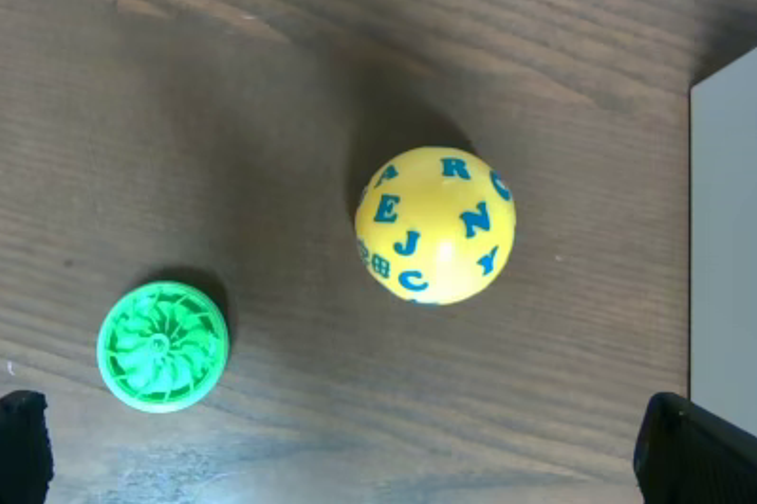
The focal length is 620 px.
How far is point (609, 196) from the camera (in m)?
0.31
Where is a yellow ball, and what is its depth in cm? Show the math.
Pixel: (437, 207)
Endpoints: (355, 226), (515, 226)
Size in pixels = 515 - 355 = 160 px
Real size ≈ 6.2 cm
Depth = focal length · real size / size in pixels = 620 · 6.2 / 160 = 24.0 cm
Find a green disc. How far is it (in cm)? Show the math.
Pixel: (164, 338)
Endpoints: (133, 407), (192, 288)
Size in pixels = √((192 - 133)² + (407 - 288)²) = 133 px
Real size ≈ 5.1 cm
Depth = focal length · real size / size in pixels = 620 · 5.1 / 133 = 23.8 cm
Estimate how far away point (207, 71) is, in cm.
30.1
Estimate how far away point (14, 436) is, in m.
0.09
